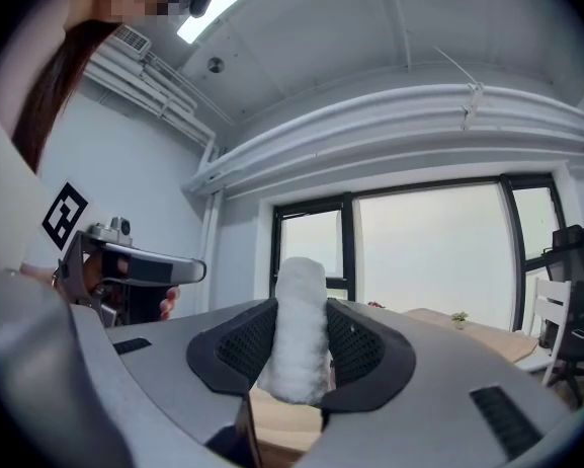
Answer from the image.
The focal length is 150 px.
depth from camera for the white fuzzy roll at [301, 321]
~9 cm.
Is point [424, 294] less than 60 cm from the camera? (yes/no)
No.
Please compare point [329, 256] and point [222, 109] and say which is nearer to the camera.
Point [329, 256].
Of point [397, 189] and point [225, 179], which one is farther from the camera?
Point [225, 179].
